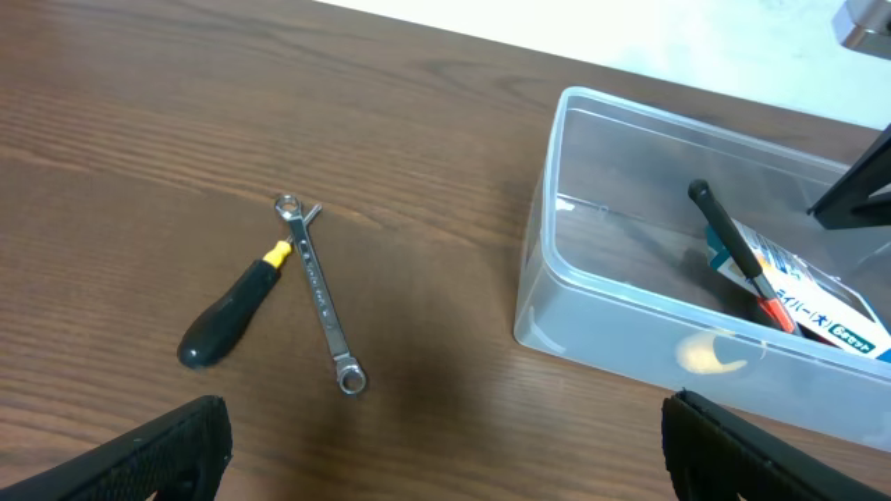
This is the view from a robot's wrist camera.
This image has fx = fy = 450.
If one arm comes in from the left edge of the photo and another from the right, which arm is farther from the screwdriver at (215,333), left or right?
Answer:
right
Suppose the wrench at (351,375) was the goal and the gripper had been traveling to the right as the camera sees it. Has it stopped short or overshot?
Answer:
overshot
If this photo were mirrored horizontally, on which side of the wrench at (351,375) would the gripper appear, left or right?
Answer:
left
